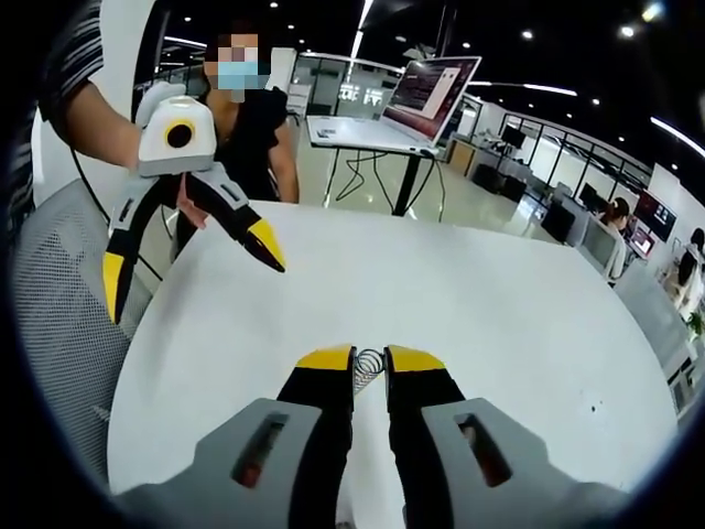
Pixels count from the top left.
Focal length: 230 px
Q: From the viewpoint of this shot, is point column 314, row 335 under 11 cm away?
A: No.
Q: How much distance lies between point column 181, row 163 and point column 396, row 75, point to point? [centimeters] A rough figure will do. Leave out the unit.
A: 545
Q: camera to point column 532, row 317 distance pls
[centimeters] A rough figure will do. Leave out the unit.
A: 32
